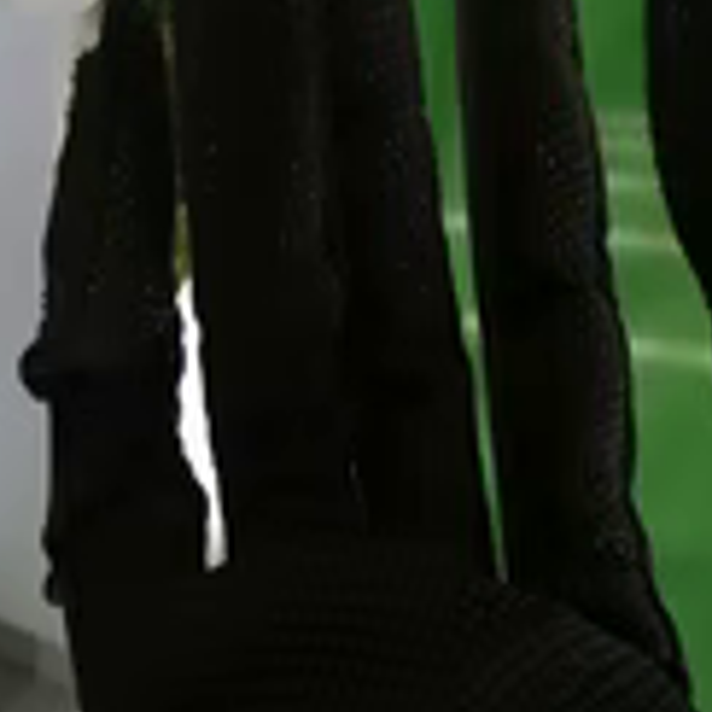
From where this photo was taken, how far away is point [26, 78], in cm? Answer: Close to 282.5 centimetres.
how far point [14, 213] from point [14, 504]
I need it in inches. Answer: Somewhere around 32.3 inches.
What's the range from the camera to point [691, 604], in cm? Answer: Somewhere near 128.1 centimetres.
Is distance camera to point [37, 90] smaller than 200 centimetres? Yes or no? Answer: no
